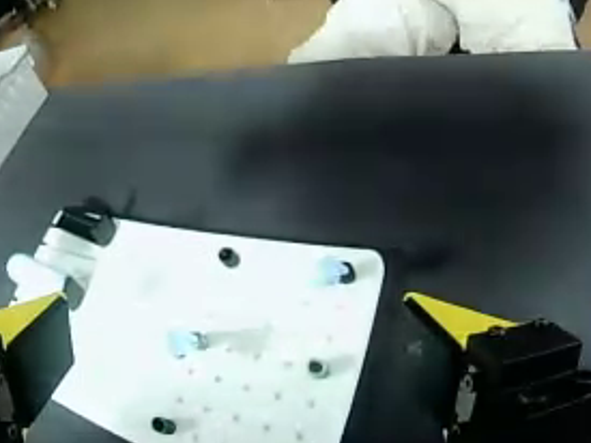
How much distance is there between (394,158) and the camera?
1.056 feet

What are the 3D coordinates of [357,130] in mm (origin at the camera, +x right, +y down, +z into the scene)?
(49, -70, 346)

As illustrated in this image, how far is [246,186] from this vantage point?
352mm

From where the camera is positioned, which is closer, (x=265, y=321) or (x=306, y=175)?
(x=265, y=321)

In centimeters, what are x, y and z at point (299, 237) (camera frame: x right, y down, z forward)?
(0.3, 1.1, 31.2)

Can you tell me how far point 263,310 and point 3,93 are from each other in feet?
1.463

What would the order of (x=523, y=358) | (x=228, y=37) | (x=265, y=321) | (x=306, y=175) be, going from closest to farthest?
(x=523, y=358) < (x=265, y=321) < (x=306, y=175) < (x=228, y=37)

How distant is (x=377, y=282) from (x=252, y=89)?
233 millimetres

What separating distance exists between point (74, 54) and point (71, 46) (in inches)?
5.04

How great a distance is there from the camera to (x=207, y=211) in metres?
0.350

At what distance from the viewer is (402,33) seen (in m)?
0.740

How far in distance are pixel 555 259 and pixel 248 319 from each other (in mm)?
194

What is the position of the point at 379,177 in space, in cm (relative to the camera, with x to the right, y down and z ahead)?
(5.9, -3.0, 31.7)

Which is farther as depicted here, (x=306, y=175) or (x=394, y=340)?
(x=306, y=175)

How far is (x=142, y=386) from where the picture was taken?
0.277 metres

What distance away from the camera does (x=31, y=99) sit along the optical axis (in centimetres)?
51.9

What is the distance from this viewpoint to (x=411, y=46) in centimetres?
74.7

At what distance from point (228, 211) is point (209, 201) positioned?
0.022m

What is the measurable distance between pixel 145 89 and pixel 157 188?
0.525 ft

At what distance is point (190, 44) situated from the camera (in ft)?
6.131

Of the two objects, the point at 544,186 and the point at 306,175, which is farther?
the point at 306,175

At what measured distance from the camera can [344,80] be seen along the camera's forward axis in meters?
0.381

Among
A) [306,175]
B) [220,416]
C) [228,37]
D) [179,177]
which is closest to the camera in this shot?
[220,416]
